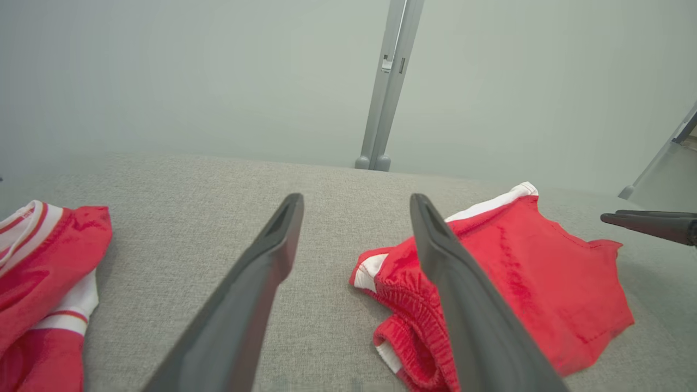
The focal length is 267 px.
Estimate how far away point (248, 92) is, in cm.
61.4
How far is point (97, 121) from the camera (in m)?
0.607
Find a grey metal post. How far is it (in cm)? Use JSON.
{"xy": [382, 81], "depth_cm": 64.0}
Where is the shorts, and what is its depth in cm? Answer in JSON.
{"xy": [544, 283], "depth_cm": 23.5}
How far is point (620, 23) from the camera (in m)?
0.614
